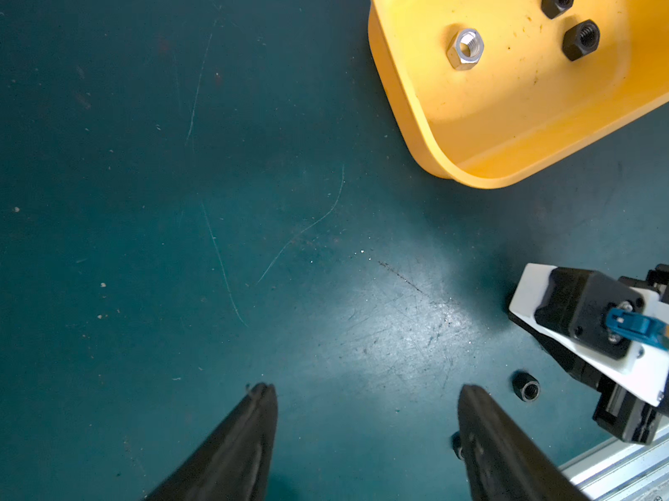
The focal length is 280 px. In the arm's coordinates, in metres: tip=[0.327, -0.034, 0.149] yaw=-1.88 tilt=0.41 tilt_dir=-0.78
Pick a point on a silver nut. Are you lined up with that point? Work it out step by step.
Silver nut: at (466, 47)
Where the gripper would land: (336, 288)
Offset right in the image ≈ 0.105 m
Offset up in the image ≈ 0.180 m
Image right, in the arm's axes = (cos(yaw), sin(yaw)) = (cos(-1.88), sin(-1.88)) = (-0.304, -0.953)
Image up, in the arm's axes = (-sin(yaw), cos(yaw)) = (0.953, -0.304)
Move = offset right · image right + offset up · image up = 0.105 · (-0.304, -0.953) + 0.180 · (0.953, -0.304) = (0.140, -0.155) m
Goal = tip + move = (0.327, -0.034) + (0.140, -0.155) = (0.467, -0.189) m
Length of the move = √(0.140² + (-0.155)²) = 0.209 m
Lined up (within 0.02 m)? 0.209 ≥ 0.02, so no
